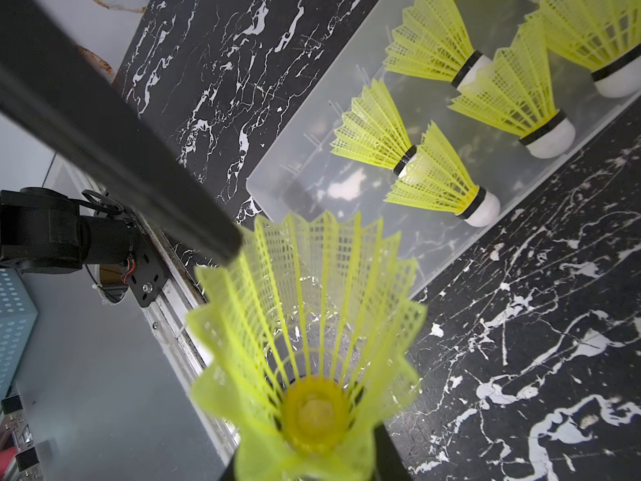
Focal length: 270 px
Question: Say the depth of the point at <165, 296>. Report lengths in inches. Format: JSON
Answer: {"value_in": 15.1}

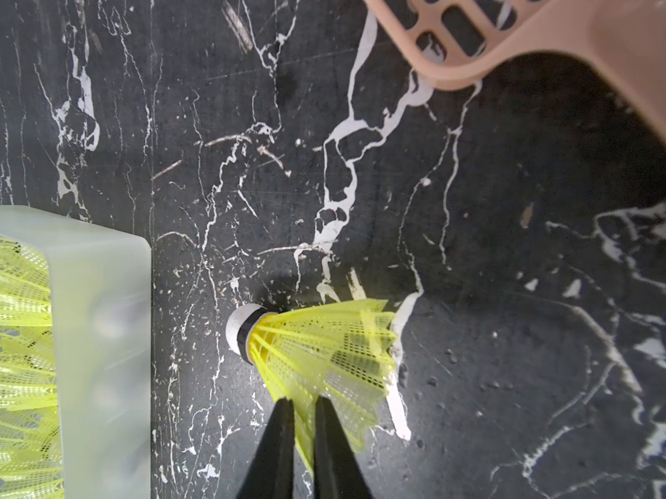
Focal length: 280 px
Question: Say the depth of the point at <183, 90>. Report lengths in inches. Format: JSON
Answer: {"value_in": 6.0}

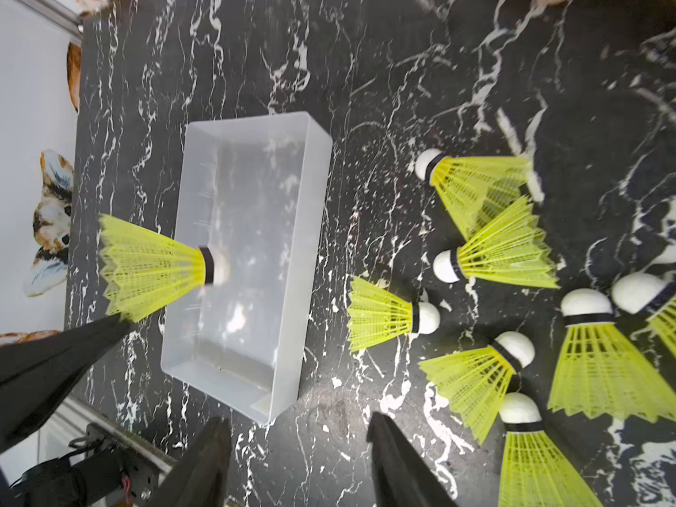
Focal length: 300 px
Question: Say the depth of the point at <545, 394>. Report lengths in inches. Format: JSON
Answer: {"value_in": 10.2}

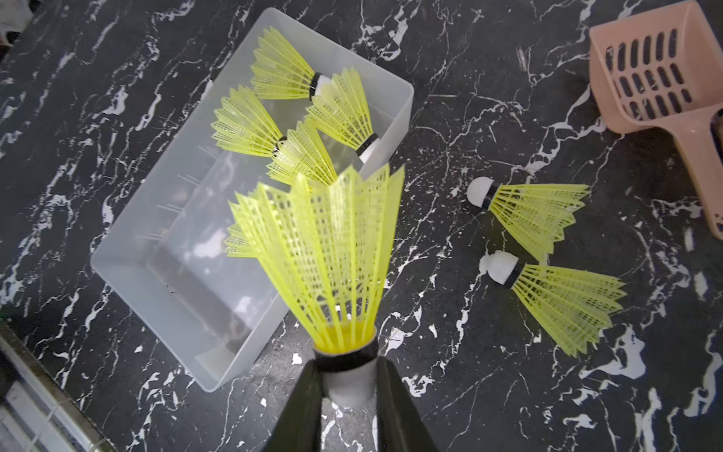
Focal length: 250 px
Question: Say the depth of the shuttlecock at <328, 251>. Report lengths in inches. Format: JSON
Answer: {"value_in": 3.5}

